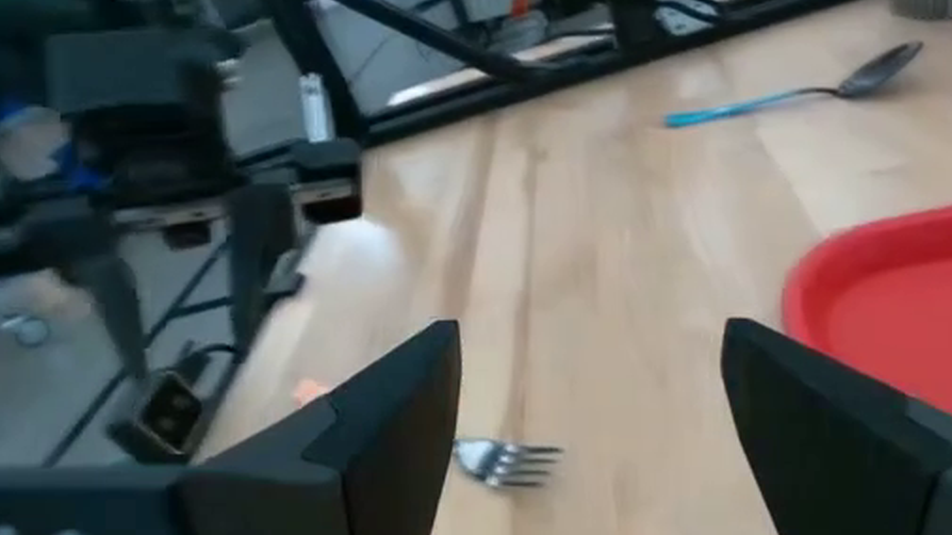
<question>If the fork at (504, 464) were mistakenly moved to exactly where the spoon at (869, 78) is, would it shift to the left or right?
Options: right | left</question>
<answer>right</answer>
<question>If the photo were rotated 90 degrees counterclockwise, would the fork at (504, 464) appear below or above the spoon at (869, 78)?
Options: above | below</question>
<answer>below</answer>
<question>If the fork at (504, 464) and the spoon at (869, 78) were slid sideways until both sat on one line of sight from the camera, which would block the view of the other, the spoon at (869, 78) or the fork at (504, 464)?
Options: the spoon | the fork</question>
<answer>the fork</answer>
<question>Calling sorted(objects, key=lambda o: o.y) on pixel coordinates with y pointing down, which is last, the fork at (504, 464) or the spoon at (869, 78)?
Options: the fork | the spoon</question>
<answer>the fork</answer>
